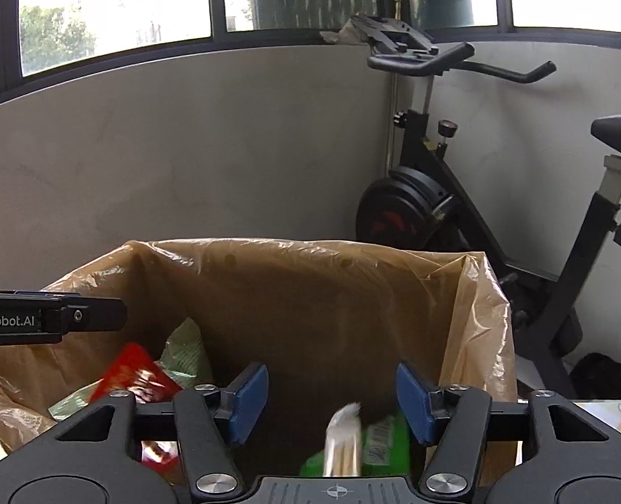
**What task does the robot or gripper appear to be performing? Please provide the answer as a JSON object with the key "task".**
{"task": "placing discarded items into a lined bin"}

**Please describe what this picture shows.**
The picture shows a dark gripper with blue-tipped fingers over a container lined with a brown plastic bag and holding several colourful packets, with an exercise bike standing near a curved grey wall beneath windows.

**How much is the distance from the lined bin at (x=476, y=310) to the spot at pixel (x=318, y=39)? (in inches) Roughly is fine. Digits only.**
54

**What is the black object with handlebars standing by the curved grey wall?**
It is a stationary exercise bike.

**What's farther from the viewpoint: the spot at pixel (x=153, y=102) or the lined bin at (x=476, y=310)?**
spot at pixel (x=153, y=102)

